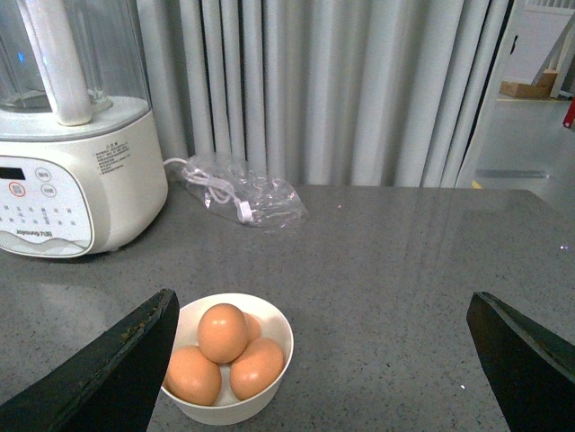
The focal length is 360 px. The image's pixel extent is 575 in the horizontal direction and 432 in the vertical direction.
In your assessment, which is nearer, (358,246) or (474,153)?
(358,246)

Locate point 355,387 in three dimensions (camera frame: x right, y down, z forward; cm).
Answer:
(6.0, 14.9, 31.8)

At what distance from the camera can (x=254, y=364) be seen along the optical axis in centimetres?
28.9

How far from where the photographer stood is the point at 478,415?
0.296 m

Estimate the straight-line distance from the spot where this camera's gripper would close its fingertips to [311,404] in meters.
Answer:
0.244

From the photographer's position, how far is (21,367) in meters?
0.330

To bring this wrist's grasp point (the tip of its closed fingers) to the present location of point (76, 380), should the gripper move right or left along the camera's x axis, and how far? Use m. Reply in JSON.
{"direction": "left", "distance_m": 0.048}

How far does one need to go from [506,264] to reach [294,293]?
293 mm

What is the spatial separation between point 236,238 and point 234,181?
0.112 metres

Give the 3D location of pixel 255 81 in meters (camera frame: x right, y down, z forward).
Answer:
(-0.053, -0.226, 0.582)

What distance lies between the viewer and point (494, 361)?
89 mm

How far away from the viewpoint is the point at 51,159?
14.83 inches

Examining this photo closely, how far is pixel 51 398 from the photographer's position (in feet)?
0.205

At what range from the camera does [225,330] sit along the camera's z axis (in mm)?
276

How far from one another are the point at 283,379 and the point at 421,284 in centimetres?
21.5

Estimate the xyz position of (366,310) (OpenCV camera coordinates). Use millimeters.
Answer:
(87, 101, 401)

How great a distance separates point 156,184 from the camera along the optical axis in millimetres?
519

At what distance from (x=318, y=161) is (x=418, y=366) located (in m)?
0.432

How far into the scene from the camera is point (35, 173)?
0.384 metres

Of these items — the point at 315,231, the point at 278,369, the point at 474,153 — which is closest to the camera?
the point at 278,369

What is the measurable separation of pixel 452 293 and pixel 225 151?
44.3cm

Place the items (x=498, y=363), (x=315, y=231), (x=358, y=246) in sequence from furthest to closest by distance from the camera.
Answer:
(x=315, y=231), (x=358, y=246), (x=498, y=363)

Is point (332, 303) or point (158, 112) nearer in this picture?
point (332, 303)

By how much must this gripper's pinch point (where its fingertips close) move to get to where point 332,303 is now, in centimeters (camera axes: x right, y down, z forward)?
(4.3, 7.3, 31.0)

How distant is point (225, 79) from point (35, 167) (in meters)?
0.320

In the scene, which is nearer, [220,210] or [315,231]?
[315,231]

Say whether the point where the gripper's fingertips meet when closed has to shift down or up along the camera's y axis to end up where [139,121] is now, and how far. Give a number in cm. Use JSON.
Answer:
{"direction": "up", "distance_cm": 15.0}
